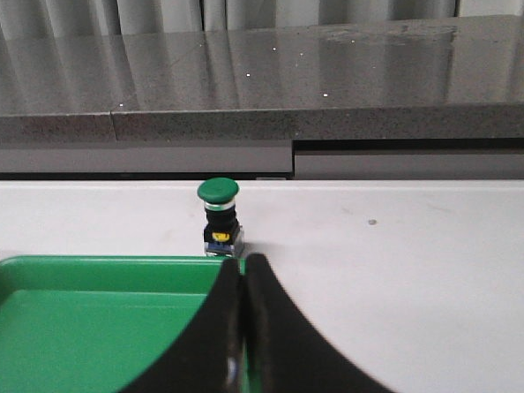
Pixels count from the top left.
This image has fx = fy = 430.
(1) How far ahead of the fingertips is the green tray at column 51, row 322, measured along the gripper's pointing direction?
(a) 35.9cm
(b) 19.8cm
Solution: b
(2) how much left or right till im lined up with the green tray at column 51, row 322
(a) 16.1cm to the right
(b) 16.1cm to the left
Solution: b
